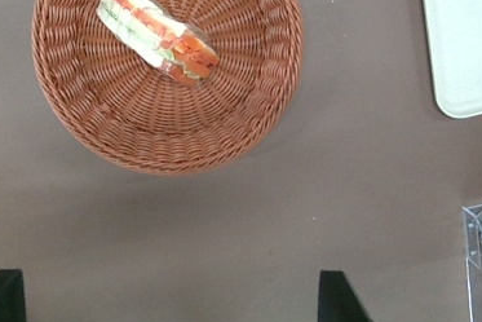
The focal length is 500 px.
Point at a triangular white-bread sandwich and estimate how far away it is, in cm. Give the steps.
Location: (164, 40)
Edges: (139, 53), (167, 15)
Apparent size = √((167 - 139)² + (53 - 15)²) = 47 px
True size ≈ 4.6 cm
Distance = focal length · true size / apparent size = 500 · 4.6 / 47 = 48.9 cm
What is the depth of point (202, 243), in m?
0.658
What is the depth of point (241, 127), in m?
0.584
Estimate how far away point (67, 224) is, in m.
0.647
